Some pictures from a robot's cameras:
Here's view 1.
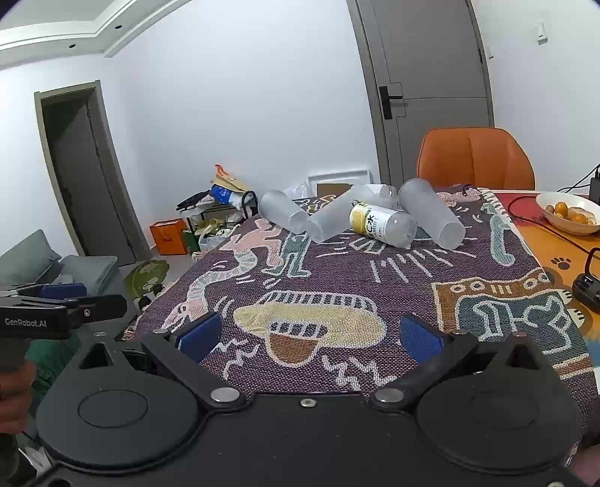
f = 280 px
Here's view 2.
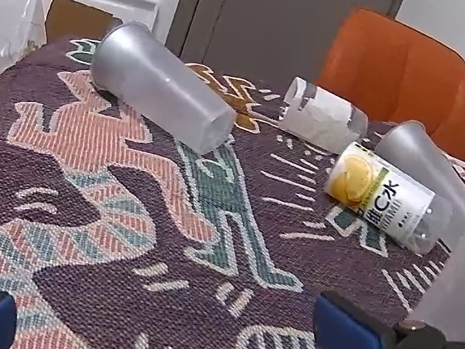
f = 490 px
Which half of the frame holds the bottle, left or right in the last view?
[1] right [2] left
1
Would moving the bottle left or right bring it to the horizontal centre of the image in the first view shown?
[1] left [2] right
1
